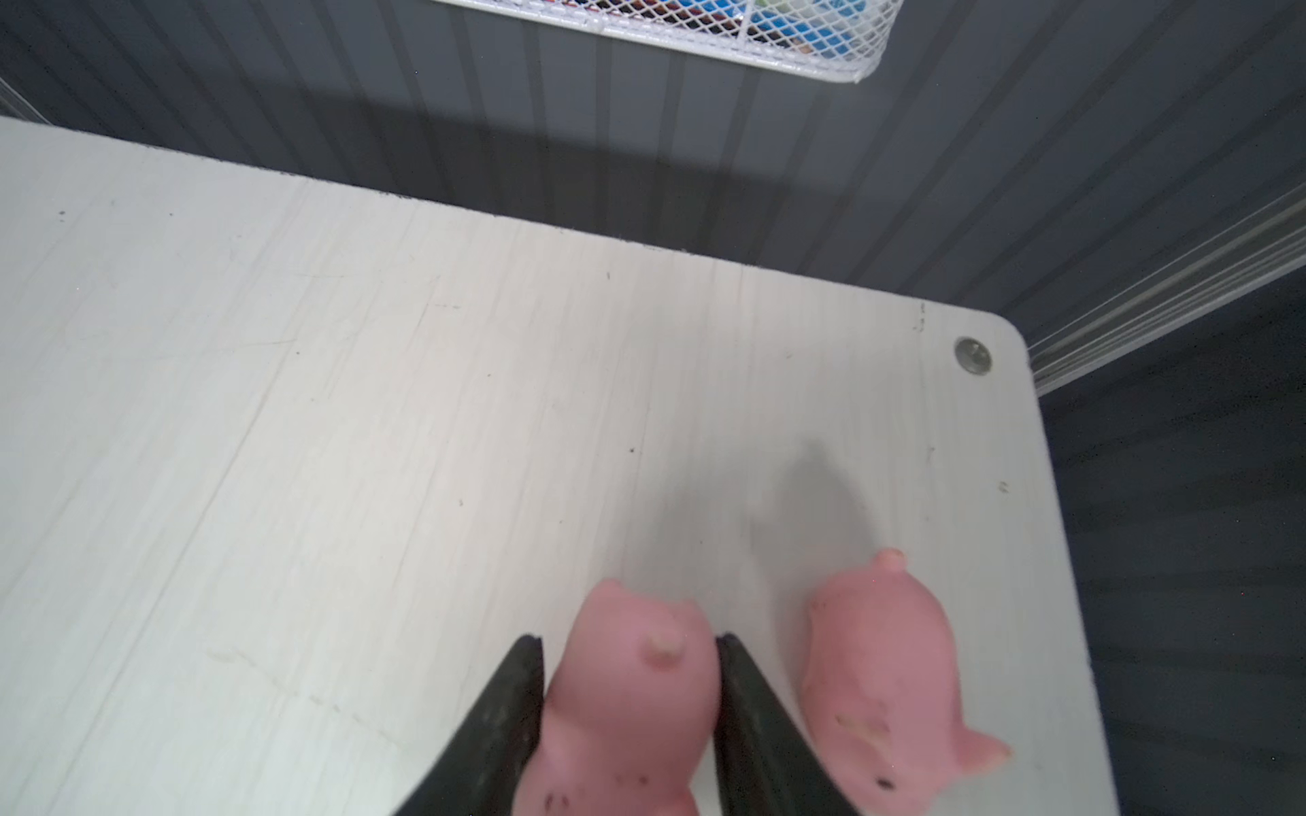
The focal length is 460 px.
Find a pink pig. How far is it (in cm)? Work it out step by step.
Pixel: (632, 698)
Endpoints: (546, 694), (713, 728)
Size in pixels = sqrt((713 - 546)**2 + (728 - 694)**2) = 170 px
True size ~ 3.0 cm
Distance from the camera = focal length * true size / size in pixels = 460 * 3.0 / 170 = 8.1 cm
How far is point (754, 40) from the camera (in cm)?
20.8
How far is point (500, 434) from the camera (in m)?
0.14
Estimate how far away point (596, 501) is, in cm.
12.9
